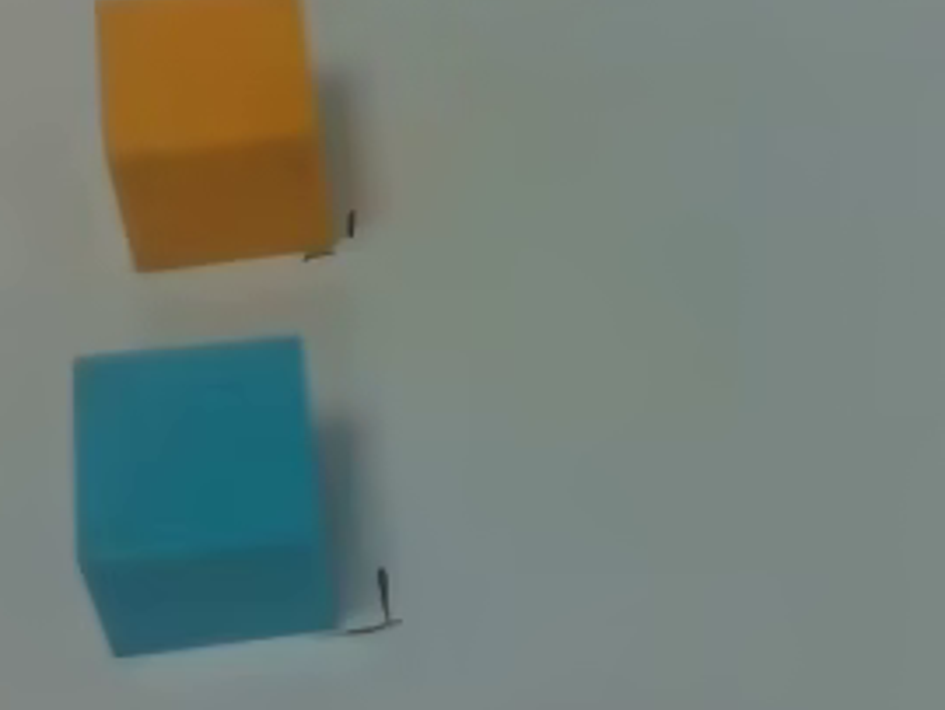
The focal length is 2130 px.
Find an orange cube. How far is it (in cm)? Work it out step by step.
Pixel: (208, 117)
Opposite edges: (103, 137), (318, 113)
Apparent size = √((318 - 103)² + (137 - 113)²) = 216 px
Real size ≈ 4.1 cm
Distance from the camera = focal length × real size / apparent size = 2130 × 4.1 / 216 = 40.4 cm
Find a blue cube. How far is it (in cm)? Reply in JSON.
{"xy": [201, 491], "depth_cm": 36.0}
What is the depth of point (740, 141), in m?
0.453
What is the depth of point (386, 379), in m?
0.419
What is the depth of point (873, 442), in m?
0.411
